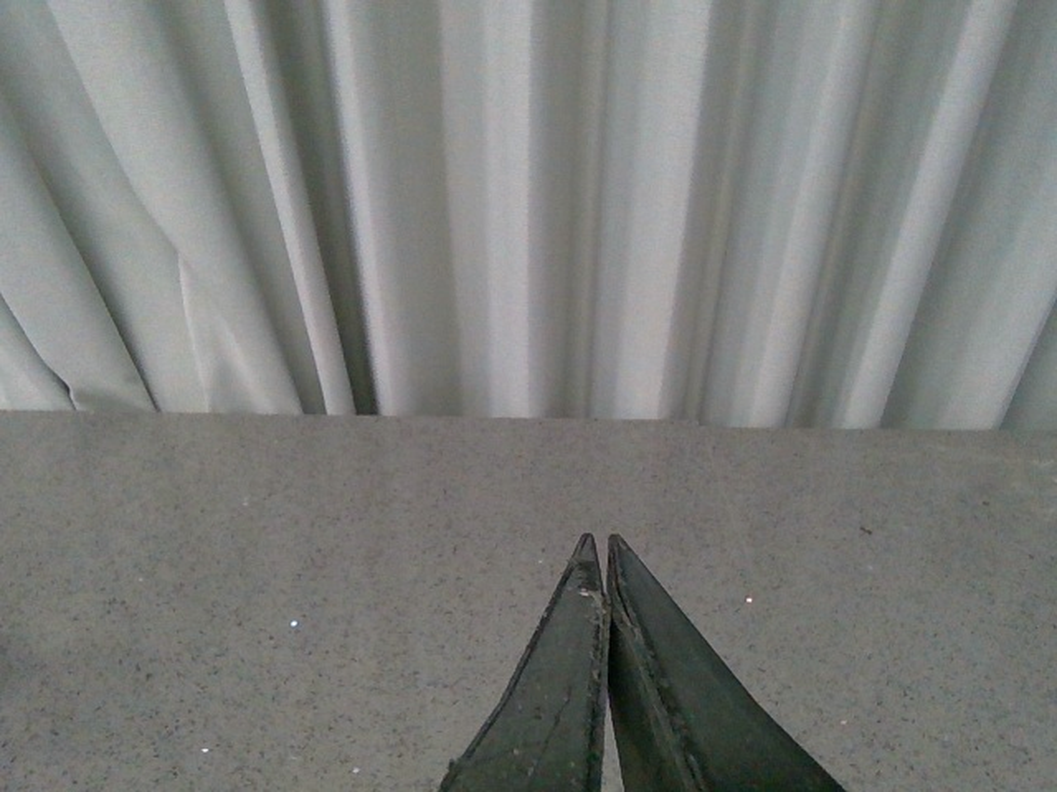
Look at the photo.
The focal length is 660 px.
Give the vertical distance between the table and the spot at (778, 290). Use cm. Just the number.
14

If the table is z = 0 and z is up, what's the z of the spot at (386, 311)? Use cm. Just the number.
11

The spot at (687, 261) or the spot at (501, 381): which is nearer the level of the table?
spot at (501, 381)

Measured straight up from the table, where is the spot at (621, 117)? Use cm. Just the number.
28

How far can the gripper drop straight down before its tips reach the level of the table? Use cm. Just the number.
29

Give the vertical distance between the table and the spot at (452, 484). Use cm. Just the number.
0

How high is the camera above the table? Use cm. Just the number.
36

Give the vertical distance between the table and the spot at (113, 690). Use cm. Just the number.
0

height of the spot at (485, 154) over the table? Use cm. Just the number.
25

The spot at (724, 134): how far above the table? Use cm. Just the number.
27

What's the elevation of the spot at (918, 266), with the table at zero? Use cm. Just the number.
17

